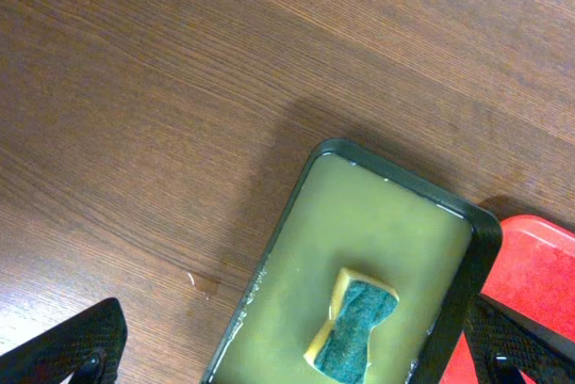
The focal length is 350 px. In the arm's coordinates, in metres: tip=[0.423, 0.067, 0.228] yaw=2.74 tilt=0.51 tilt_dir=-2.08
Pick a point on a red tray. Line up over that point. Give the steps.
Red tray: at (558, 278)
Spot straight below the gripper: (282, 240)
Offset right in the picture ≈ 0.280 m
Offset up in the picture ≈ -0.037 m
Picture right, in the arm's axes = (cos(yaw), sin(yaw)) = (cos(2.74), sin(2.74)) = (-0.920, 0.391)
Picture up, in the arm's axes = (-sin(yaw), cos(yaw)) = (-0.391, -0.920)
Move = offset right × picture right + offset up × picture up = 0.280 × (-0.920, 0.391) + (-0.037) × (-0.391, -0.920) = (-0.243, 0.144) m
Goal = tip + move = (0.423, 0.067) + (-0.243, 0.144) = (0.180, 0.211) m
Distance to move = √((-0.243)² + 0.144²) = 0.282 m
Already lined up (within 0.02 m)? 0.282 ≥ 0.02, so no
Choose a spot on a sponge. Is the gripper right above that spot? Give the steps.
Sponge: at (364, 302)
Spot straight below the gripper: (282, 240)
Offset right in the picture ≈ 0.074 m
Offset up in the picture ≈ -0.051 m
Picture right, in the arm's axes = (cos(yaw), sin(yaw)) = (cos(2.74), sin(2.74)) = (-0.920, 0.391)
Picture up, in the arm's axes = (-sin(yaw), cos(yaw)) = (-0.391, -0.920)
Move = offset right × picture right + offset up × picture up = 0.074 × (-0.920, 0.391) + (-0.051) × (-0.391, -0.920) = (-0.048, 0.076) m
Goal = tip + move = (0.423, 0.067) + (-0.048, 0.076) = (0.375, 0.143) m
Distance to move = √((-0.048)² + 0.076²) = 0.090 m
Lined up (within 0.02 m)? 0.090 ≥ 0.02, so no
